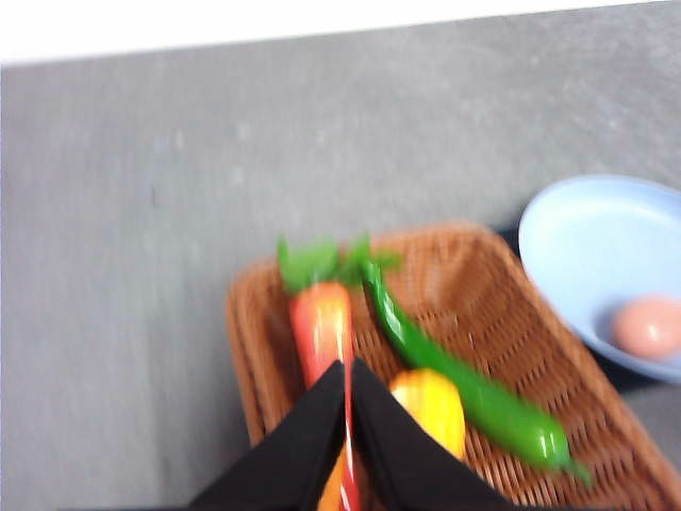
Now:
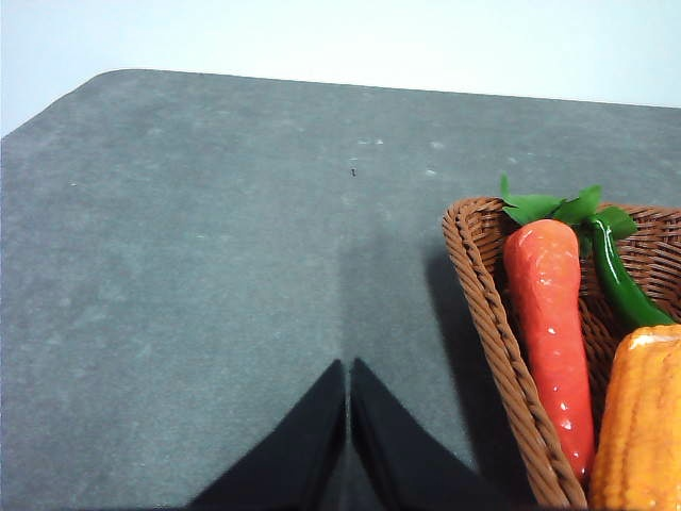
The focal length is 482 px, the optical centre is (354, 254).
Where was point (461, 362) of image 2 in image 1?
hidden
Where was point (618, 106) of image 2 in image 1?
[427, 29]
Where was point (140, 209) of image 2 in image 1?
out of view
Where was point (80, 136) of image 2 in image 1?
out of view
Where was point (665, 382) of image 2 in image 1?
hidden
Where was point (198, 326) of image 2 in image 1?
[7, 464]
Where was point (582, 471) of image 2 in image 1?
out of view
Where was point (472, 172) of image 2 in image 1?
[281, 166]
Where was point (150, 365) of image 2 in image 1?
out of view
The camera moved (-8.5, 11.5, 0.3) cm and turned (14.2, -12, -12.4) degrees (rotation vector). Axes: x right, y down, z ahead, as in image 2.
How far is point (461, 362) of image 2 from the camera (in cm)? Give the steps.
Match in image 1: hidden, so can't triangulate
Depth ≈ 28.7 cm
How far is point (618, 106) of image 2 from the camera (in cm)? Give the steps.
Match in image 1: (427, 29)
Lens distortion: small
Corrected for the turn = (427, 29) rotated by (-14.2, 12, 12.4) degrees = (559, 183)
Shift in y = 183 − 106 = 77 px
Pixels from centre = 183 − 254 = -71 px
Depth = (focal length × move down − pixels from centre × move ahead) ÷ shift = (482 × 11.5 − (-71) × 0.3) ÷ 77 = (5543 − (-21.3)) ÷ 77 = 5564.3 ÷ 77 = 72.3 cm
